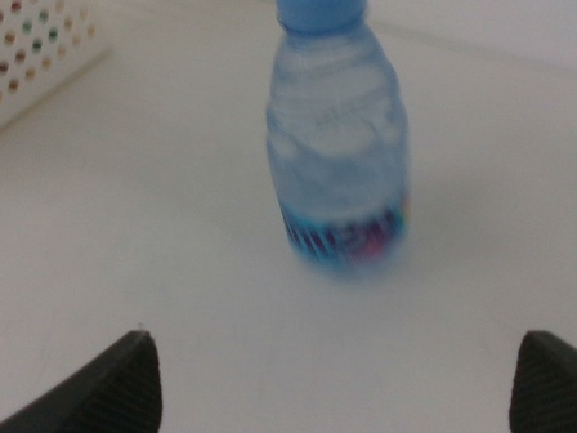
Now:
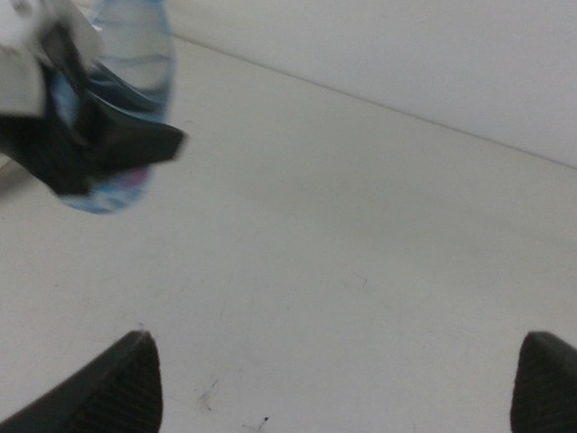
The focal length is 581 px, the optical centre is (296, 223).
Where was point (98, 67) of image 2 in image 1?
moved
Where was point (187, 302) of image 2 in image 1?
[207, 368]
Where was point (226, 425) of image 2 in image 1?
out of view
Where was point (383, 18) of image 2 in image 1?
out of view
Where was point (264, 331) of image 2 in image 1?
out of view
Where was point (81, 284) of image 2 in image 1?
[42, 329]
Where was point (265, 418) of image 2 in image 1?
out of view
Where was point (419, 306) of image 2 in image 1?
out of view
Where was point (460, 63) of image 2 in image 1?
out of view
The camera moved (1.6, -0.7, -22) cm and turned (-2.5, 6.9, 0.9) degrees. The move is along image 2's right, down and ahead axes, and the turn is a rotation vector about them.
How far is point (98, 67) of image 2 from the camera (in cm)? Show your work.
Same point in image 1: it moved, so can't triangulate
Depth ≈ 31.5 cm
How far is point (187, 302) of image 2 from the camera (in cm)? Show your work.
Same point in image 1: (207, 368)
Lens distortion: small
Without the rotation = (207, 368) rotated by (2.5, -6.9, -0.9) degrees = (137, 347)
Parallax in x = 137 - 187 = -50 px
Pixels from centre = 137 - 296 = -159 px
Depth = (focal length * move right - pixels from centre * move ahead) / parallax = (581 * 1.6 - (-159) * (-22)) / (-50) = (929.6 - 3498) / (-50) = -2568.4 / (-50) = 51.4 cm
